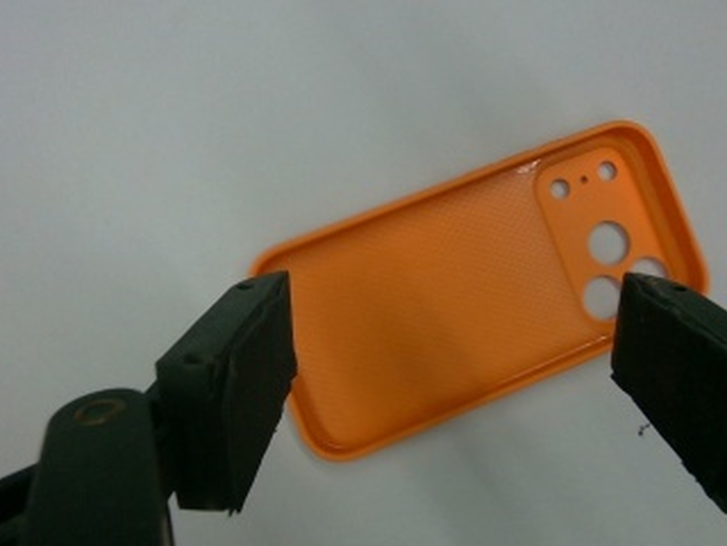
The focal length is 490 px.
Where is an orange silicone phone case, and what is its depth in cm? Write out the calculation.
Pixel: (441, 317)
Opposite edges: (438, 187), (518, 388)
Span in pixels = sqrt((518 - 438)^2 + (388 - 187)^2) = 216 px
Actual span: about 7.7 cm
Distance from the camera = focal length * actual span / span in pixels = 490 * 7.7 / 216 = 17.5 cm
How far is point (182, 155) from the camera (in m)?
0.172
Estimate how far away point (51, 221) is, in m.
0.165
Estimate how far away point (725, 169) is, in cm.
19.4
